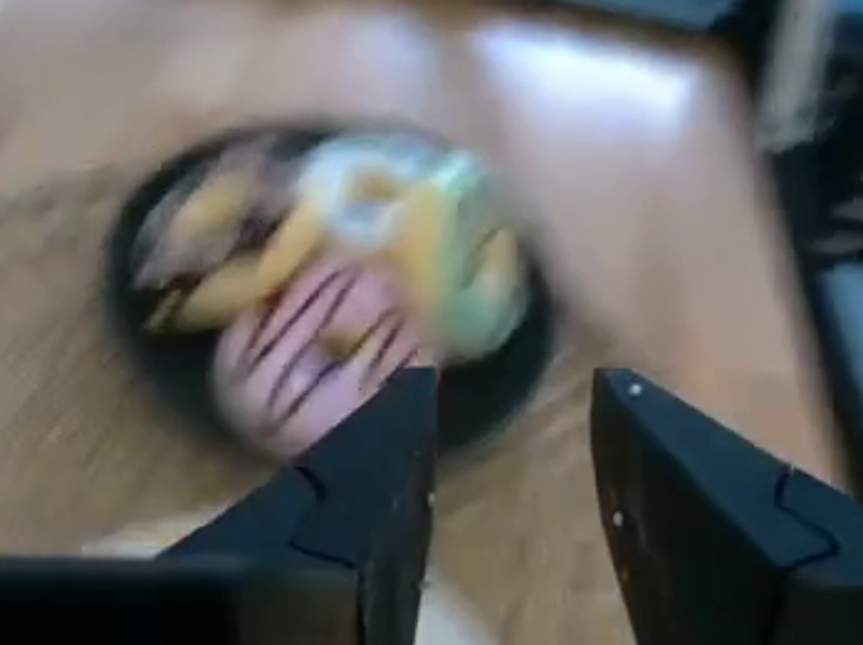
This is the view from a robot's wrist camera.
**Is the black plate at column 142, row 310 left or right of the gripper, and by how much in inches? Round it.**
5in to the left

